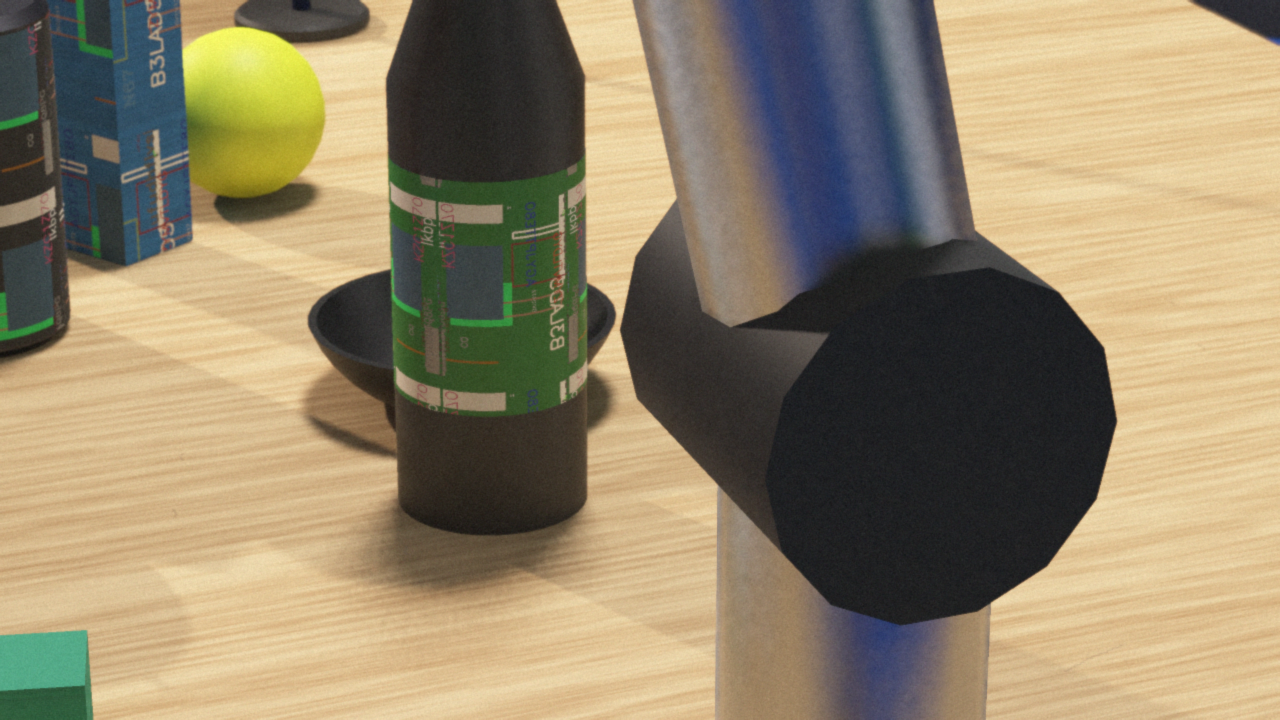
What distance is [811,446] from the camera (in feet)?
2.18

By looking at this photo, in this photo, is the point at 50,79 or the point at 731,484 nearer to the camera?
the point at 731,484

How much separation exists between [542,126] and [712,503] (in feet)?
0.46

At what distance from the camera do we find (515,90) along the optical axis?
943 mm

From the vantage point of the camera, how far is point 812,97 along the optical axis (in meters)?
0.65

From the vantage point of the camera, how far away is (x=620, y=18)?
1.52 m

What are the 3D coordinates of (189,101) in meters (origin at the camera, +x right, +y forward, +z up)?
(-0.174, 1.245, 0.100)

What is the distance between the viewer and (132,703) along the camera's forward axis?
2.931ft

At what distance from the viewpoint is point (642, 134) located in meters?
1.36

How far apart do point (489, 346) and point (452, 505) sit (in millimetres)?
55

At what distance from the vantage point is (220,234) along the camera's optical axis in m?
1.24

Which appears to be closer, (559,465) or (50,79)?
(559,465)

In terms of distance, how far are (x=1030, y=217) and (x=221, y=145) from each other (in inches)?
12.43

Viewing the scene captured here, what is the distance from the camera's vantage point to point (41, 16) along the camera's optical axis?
3.606ft

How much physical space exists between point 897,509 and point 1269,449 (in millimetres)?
405

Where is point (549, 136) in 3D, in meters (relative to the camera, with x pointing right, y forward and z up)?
(-0.027, 0.952, 0.066)

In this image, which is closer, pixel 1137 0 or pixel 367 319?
pixel 367 319
